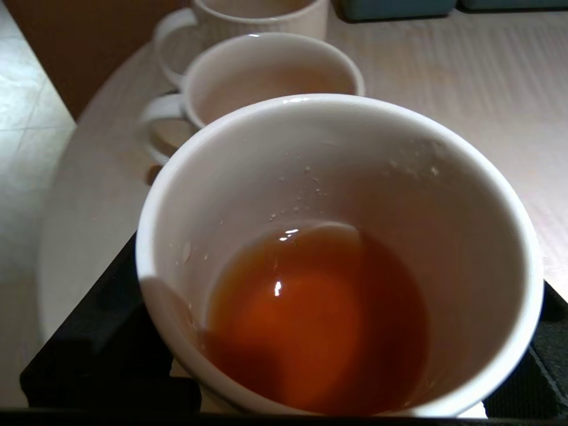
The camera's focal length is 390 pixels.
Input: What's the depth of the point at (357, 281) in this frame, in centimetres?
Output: It's roughly 13.7cm from the lens.
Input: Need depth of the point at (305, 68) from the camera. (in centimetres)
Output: Looks like 23.8cm.
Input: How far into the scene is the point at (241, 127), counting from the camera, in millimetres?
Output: Roughly 107mm.
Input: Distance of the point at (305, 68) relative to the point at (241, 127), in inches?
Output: 5.9in or so.
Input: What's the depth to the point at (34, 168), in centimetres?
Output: Estimated at 125.8cm.
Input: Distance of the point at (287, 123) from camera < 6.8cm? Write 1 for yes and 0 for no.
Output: 0
